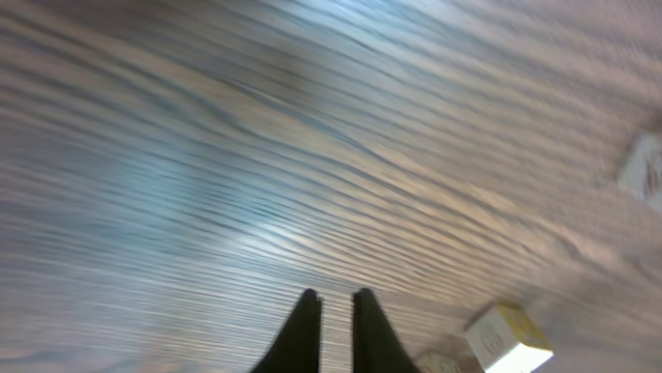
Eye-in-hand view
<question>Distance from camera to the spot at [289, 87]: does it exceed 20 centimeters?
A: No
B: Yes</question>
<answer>A: No</answer>
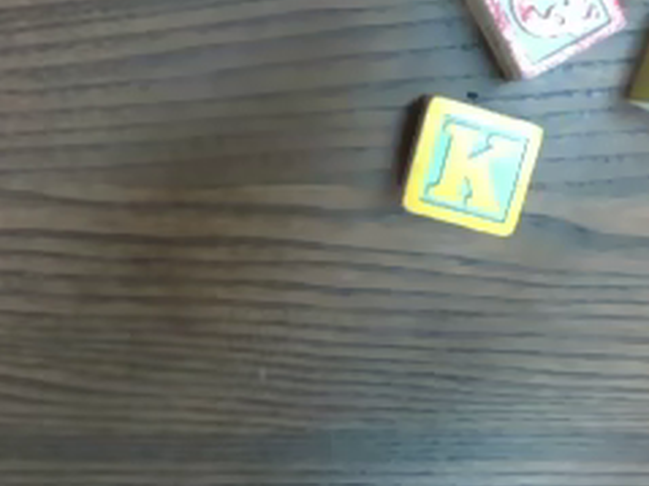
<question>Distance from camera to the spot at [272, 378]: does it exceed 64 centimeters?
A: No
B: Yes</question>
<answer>A: No</answer>
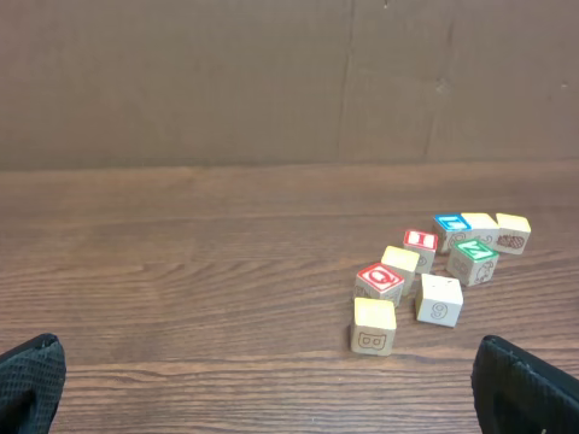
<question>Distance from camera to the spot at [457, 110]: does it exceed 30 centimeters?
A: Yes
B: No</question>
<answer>A: Yes</answer>
